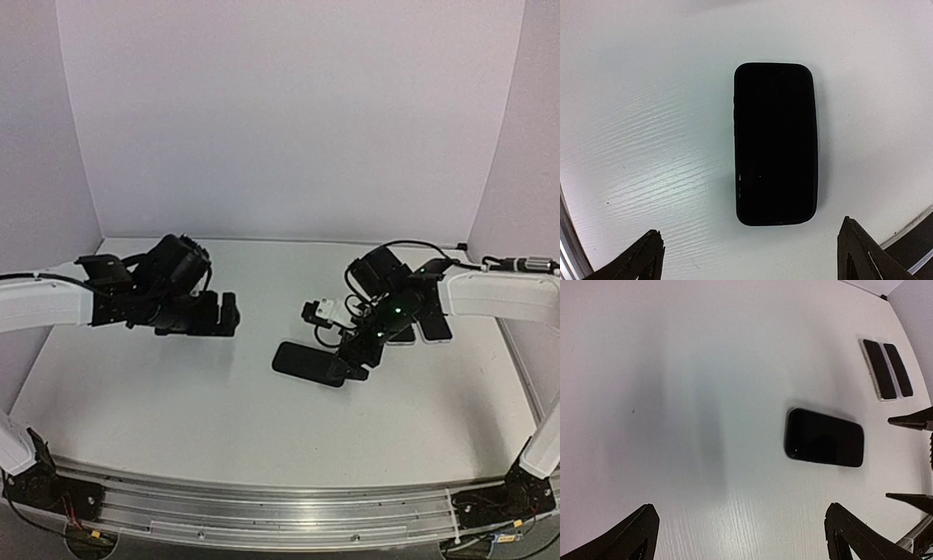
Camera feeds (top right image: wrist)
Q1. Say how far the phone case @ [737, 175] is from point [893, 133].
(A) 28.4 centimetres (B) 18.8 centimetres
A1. B

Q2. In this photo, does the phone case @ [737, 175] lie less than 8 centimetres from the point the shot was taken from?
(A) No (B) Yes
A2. A

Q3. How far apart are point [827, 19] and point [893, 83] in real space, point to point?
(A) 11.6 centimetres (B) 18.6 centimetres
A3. A

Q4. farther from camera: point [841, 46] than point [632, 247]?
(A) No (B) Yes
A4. B

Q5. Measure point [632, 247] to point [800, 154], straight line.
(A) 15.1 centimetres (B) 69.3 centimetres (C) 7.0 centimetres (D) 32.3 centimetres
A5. A

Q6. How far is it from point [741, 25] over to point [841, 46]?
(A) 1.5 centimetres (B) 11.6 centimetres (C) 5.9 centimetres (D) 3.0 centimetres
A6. B

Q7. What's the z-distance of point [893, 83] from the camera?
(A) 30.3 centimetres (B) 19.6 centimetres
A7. B

